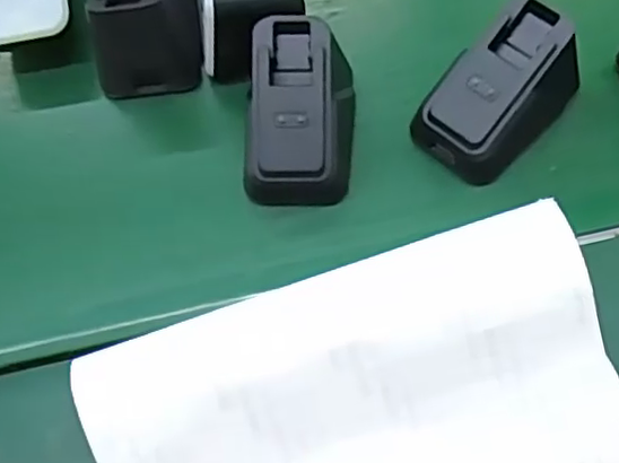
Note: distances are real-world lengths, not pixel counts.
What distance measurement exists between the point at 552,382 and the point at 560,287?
0.108 feet

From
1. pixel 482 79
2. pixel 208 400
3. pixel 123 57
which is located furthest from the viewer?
pixel 123 57

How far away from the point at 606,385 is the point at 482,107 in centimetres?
11.1

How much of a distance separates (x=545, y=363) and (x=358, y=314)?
6.5cm

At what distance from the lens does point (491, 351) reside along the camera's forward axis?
0.226 m

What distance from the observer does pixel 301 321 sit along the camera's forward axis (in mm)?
221

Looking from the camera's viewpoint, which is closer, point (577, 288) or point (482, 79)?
point (577, 288)

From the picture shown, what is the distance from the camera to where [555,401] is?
230mm

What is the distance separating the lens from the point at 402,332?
22.2 cm

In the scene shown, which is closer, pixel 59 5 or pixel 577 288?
pixel 577 288

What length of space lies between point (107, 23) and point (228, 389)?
0.155 metres

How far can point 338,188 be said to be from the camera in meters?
0.279

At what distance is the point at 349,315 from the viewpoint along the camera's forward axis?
0.222m

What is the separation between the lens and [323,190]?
27.7 centimetres

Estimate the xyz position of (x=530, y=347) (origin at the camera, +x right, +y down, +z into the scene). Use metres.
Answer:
(0.073, 0.038, 0.226)

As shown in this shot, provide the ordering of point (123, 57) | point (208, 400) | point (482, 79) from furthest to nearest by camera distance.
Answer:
1. point (123, 57)
2. point (482, 79)
3. point (208, 400)

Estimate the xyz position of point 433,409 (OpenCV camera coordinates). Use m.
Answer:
(0.041, 0.059, 0.228)

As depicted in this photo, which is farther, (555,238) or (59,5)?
(59,5)

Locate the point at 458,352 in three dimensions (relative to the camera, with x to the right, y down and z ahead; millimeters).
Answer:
(48, 39, 224)

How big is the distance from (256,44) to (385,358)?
0.426 feet

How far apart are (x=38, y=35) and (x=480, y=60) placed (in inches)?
7.15

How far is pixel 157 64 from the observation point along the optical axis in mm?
297

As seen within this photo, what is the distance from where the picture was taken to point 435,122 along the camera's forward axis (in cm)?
27.2
